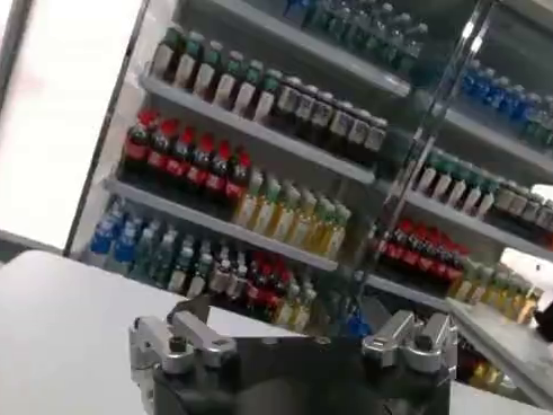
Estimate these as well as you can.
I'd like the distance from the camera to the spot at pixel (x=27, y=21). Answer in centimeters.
162.2
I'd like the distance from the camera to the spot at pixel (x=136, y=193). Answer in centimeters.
123.9
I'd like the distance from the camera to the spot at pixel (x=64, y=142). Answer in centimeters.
175.7
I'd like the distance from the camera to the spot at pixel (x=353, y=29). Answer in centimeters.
132.5
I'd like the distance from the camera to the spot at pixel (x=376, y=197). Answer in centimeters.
135.8
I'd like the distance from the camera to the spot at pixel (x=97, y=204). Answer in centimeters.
127.2
